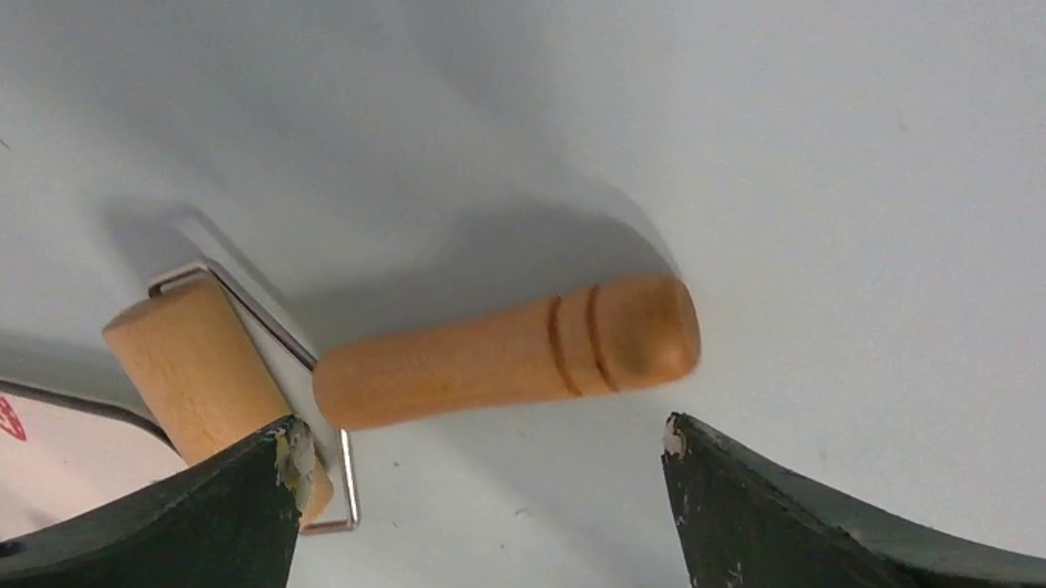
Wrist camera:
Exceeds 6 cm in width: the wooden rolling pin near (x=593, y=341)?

No.

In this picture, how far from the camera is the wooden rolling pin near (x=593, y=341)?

16.4 cm.

